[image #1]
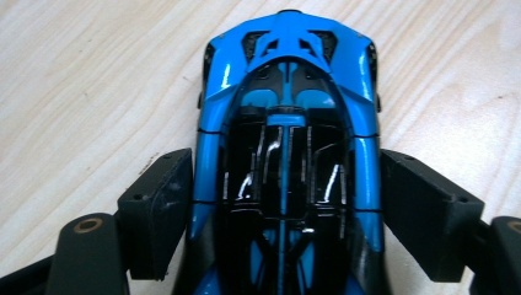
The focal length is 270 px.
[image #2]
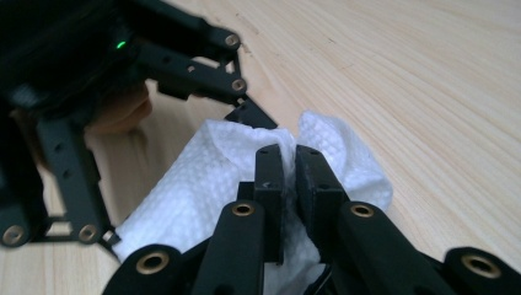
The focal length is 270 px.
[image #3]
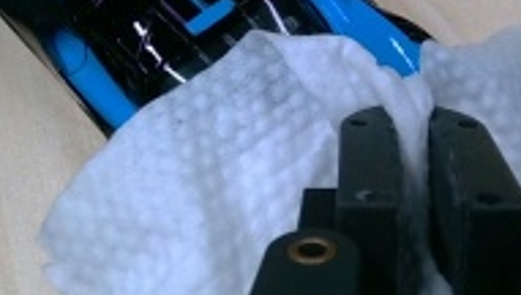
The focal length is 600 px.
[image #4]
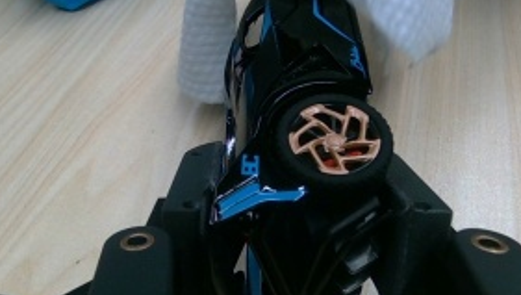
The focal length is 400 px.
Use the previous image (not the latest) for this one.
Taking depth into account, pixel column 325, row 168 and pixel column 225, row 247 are 2 centimeters apart.
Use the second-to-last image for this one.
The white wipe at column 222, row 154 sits 10 centimeters from the camera.
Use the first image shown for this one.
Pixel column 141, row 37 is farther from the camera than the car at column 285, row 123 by 7 centimeters.
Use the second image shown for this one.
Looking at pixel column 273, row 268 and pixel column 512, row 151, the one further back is pixel column 512, row 151.
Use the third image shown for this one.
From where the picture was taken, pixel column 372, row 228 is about 7 centimeters away.
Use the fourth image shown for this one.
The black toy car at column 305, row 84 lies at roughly 8 centimeters from the camera.
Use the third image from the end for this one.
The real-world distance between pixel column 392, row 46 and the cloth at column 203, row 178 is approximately 25 centimeters.
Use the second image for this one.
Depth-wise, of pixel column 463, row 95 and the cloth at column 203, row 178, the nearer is the cloth at column 203, row 178.
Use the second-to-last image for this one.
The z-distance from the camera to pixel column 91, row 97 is 15 centimeters.
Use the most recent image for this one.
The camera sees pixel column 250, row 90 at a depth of 9 centimeters.
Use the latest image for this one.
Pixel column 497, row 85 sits 17 centimeters from the camera.
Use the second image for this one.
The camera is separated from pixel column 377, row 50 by 25 centimeters.
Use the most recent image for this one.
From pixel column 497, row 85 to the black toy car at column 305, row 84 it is 12 centimeters.
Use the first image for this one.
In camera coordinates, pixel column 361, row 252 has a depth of 7 centimeters.
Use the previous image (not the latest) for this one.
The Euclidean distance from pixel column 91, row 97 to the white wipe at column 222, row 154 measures 6 centimeters.
